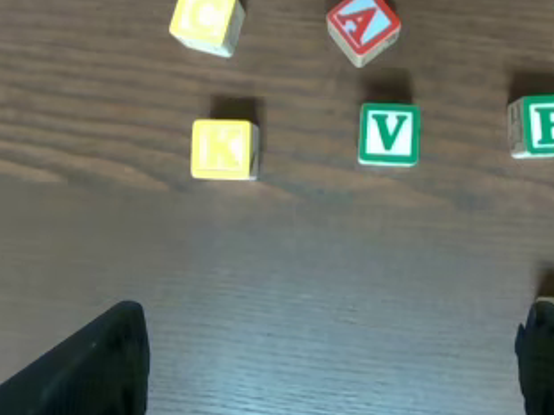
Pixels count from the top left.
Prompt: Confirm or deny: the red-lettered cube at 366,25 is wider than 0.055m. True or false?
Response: False

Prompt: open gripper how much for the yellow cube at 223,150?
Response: 0.034m

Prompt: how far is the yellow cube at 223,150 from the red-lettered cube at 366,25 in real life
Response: 0.098m

